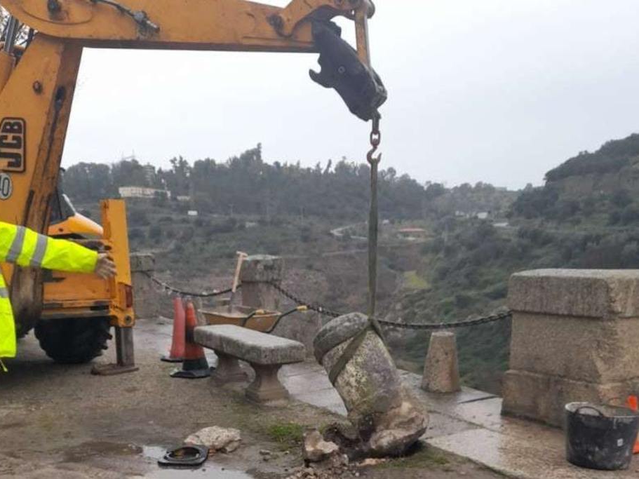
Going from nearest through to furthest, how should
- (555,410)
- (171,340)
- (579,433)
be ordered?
(579,433)
(555,410)
(171,340)

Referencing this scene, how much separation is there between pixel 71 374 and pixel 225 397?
2.11 meters

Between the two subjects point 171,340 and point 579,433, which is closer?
point 579,433

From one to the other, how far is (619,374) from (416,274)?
4767 cm

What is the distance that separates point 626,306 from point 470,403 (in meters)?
1.73

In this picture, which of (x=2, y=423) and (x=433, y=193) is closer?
(x=2, y=423)

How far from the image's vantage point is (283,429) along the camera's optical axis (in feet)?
18.3

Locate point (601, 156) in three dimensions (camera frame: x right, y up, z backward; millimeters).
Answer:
(23129, 6846, -58507)

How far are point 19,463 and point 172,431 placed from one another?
119 cm

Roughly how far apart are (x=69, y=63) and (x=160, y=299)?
284 inches

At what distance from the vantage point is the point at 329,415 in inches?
237

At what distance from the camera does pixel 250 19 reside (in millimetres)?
5981

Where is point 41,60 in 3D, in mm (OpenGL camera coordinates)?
(-2412, 1550, -6274)

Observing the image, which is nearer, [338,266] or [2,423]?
[2,423]

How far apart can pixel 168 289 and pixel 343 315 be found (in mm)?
7101

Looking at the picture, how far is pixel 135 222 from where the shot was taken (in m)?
46.4

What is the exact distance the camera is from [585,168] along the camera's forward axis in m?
56.1

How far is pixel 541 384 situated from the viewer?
5.51 m

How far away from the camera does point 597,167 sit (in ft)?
178

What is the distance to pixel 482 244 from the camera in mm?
48486

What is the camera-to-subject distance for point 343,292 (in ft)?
147

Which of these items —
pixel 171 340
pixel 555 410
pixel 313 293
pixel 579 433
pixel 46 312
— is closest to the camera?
pixel 579 433

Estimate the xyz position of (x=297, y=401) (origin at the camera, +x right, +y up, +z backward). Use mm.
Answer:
(-196, -1463, -6493)
